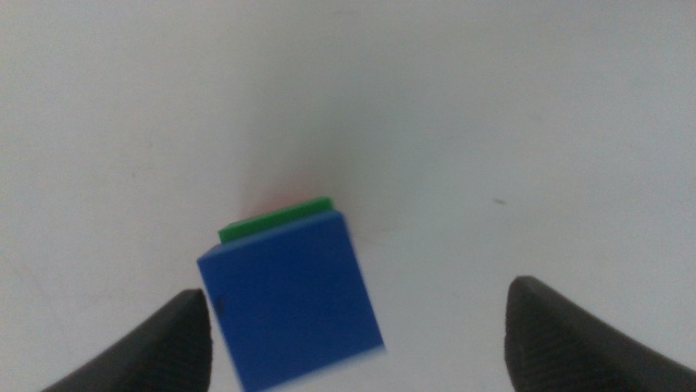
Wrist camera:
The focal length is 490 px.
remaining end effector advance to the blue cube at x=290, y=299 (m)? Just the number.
0.066
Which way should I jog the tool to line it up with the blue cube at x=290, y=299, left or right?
left
